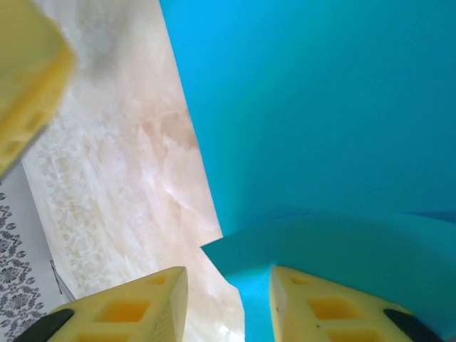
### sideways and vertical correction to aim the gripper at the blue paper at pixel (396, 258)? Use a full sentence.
To face the blue paper at pixel (396, 258) head-on, the hand should translate 3.6cm to the right and 3.0cm up.

